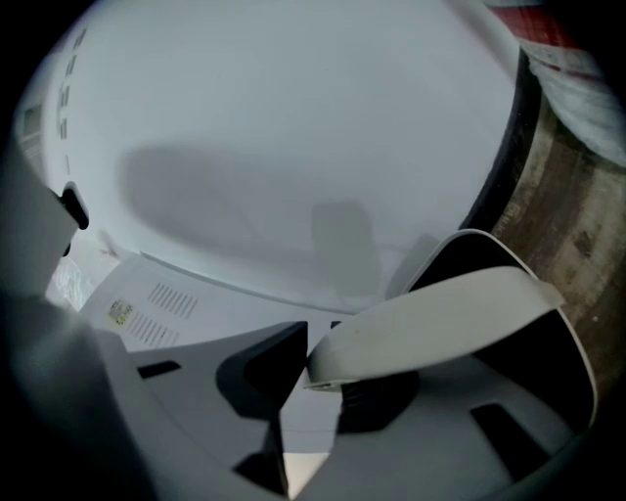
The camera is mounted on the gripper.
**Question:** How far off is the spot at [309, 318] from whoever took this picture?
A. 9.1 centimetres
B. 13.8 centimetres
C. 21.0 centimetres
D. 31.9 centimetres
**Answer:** D. 31.9 centimetres

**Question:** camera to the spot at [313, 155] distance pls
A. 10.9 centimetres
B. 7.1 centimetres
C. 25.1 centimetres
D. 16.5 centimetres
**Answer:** D. 16.5 centimetres

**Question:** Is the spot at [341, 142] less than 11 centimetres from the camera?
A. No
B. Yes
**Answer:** A. No

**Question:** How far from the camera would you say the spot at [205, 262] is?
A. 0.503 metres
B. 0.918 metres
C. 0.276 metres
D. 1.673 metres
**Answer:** C. 0.276 metres

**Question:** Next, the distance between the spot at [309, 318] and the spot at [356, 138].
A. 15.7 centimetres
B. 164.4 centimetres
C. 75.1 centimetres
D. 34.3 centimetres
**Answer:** D. 34.3 centimetres

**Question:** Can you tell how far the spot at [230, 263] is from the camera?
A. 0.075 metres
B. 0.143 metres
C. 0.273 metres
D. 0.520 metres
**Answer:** C. 0.273 metres

